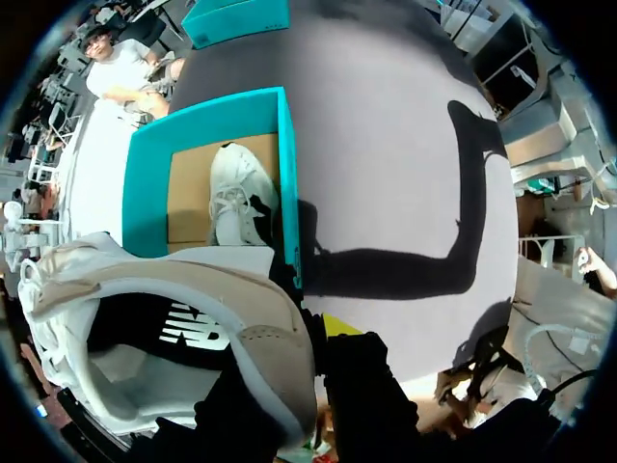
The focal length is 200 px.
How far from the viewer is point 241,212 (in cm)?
27.5

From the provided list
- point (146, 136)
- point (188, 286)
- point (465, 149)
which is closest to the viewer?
point (188, 286)

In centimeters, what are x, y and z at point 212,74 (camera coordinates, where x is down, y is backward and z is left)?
(-43.2, -37.3, 25.2)

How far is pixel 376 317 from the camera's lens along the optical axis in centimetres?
37.3

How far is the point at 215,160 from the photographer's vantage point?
12.27 inches

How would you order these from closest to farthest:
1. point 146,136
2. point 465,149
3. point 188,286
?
point 188,286 < point 146,136 < point 465,149

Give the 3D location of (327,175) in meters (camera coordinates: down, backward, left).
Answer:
(-0.115, -0.372, -0.039)

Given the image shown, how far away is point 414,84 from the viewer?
1.179ft

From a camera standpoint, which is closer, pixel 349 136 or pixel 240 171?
pixel 240 171

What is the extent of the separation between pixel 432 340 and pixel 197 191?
62.2cm

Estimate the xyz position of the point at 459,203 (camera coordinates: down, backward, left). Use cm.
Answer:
(-7.5, -36.4, -34.6)

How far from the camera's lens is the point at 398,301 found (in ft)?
1.219

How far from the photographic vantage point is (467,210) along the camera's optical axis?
1.192ft

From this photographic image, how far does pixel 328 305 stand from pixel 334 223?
0.514 feet

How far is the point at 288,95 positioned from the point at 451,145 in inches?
15.60

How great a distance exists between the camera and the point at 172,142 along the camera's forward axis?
32.0 cm

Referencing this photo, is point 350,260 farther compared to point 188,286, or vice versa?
point 350,260

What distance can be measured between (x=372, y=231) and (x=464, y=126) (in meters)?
0.402

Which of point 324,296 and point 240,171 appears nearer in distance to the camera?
point 240,171

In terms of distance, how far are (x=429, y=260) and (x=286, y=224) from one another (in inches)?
12.43

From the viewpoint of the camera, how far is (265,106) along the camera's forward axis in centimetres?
26.9

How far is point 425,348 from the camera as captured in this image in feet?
1.217
